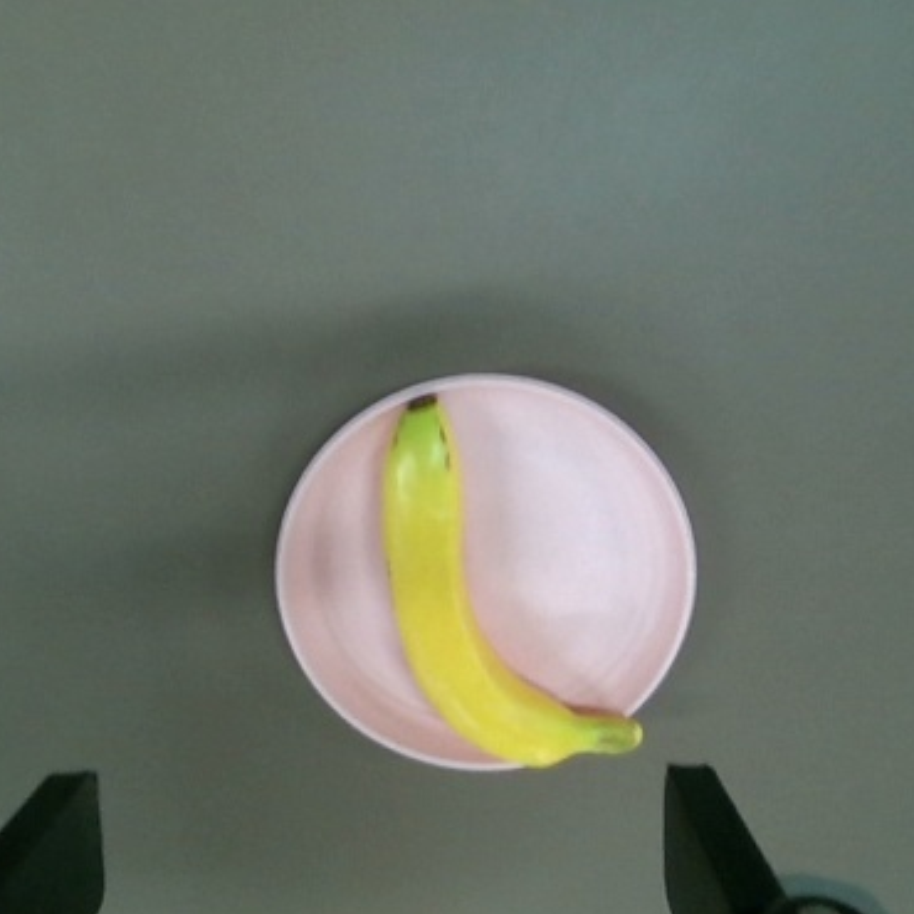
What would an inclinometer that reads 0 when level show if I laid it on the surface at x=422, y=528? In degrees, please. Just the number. 5
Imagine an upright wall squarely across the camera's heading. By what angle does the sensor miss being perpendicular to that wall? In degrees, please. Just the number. 14
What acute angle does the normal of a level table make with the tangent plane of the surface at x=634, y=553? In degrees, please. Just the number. 74
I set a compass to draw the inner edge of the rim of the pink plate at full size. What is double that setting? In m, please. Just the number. 0.19
